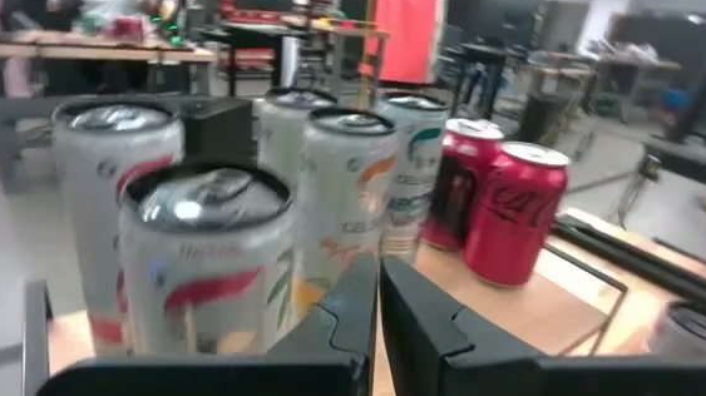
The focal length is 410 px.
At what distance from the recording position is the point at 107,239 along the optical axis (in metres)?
0.193

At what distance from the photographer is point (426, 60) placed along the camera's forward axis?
5346 millimetres

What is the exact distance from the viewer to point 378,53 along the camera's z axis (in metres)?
4.377

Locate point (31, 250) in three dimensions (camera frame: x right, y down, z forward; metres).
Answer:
(-1.501, 0.243, 1.834)

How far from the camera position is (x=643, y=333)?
0.575m

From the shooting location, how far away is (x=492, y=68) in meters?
4.168

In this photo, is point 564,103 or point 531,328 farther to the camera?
point 564,103

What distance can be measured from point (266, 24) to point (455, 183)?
305.4 cm

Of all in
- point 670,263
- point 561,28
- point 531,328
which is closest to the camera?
point 531,328

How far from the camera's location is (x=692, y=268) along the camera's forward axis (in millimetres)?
736

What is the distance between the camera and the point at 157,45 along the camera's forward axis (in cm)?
238.4

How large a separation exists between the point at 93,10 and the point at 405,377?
299.3cm

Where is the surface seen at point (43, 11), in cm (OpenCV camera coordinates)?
(-184.5, -111.0, 234.6)

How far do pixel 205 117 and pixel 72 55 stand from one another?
74.2 centimetres

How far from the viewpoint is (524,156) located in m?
0.336

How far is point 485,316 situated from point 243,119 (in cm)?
243.1

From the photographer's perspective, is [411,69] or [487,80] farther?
[411,69]

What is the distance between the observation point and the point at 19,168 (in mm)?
2535

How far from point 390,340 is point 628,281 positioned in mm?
766

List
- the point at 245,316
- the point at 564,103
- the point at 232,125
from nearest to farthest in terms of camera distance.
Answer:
the point at 245,316, the point at 232,125, the point at 564,103

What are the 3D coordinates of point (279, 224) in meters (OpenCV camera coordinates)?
(-0.023, 0.008, 0.124)

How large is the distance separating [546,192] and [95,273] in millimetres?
315

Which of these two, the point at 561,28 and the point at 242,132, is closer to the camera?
the point at 242,132
